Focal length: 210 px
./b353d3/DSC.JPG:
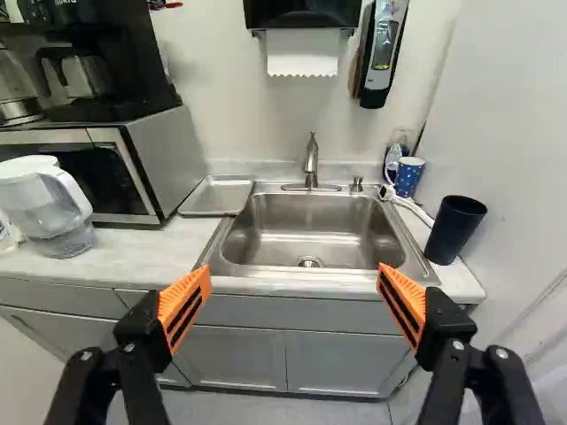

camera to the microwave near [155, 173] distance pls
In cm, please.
Depth: 63.8 cm.

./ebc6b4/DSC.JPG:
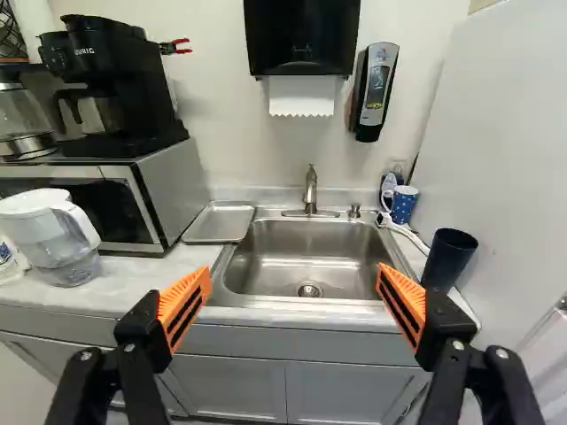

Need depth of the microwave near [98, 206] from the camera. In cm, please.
Close to 62.3 cm.

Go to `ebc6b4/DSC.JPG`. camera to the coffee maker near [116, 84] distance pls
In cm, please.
Looks like 57.2 cm.

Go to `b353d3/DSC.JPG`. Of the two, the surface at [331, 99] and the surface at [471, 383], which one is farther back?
The surface at [331, 99] is deeper.

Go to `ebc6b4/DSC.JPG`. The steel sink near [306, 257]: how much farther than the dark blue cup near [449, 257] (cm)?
About 47.8 cm further away.

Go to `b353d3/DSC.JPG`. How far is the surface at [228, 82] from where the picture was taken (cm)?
About 79.7 cm.

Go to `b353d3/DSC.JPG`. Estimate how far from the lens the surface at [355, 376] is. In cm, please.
82.4 cm or so.

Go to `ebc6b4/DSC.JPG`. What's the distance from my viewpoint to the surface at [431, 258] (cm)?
Around 55.1 cm.

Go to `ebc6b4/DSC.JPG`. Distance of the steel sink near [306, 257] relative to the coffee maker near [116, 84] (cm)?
That's roughly 87.8 cm.

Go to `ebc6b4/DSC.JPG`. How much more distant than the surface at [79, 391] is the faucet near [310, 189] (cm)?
78.1 cm behind.

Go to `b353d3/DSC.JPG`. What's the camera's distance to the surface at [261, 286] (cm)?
52.4 cm or so.

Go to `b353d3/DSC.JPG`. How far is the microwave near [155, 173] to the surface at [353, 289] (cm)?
Estimated: 65.6 cm.

